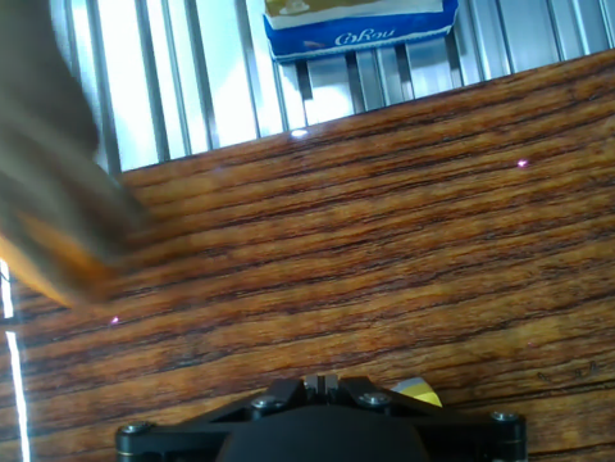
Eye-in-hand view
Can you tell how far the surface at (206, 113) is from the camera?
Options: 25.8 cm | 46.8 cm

46.8 cm

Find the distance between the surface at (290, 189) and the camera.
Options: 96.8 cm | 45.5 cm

45.5 cm

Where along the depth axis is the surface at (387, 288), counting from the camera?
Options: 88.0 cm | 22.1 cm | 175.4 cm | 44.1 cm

44.1 cm

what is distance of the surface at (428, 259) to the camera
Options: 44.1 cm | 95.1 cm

44.1 cm

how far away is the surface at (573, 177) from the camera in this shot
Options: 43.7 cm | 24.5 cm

43.7 cm

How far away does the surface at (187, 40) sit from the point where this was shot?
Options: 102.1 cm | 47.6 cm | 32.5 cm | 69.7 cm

47.6 cm

